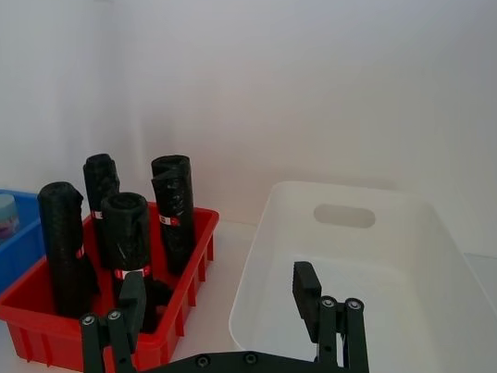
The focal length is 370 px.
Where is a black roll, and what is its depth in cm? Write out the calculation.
Position in the image: (171, 170)
Opposite edges: (159, 216), (192, 213)
Apparent size = √((192 − 159)² + (216 − 213)²) = 33 px
Physical size ≈ 4.1 cm
Distance = focal length × physical size ÷ apparent size = 370 × 4.1 ÷ 33 = 46.0 cm
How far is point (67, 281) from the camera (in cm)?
39.0
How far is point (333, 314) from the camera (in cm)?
14.1
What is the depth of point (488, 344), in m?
0.28
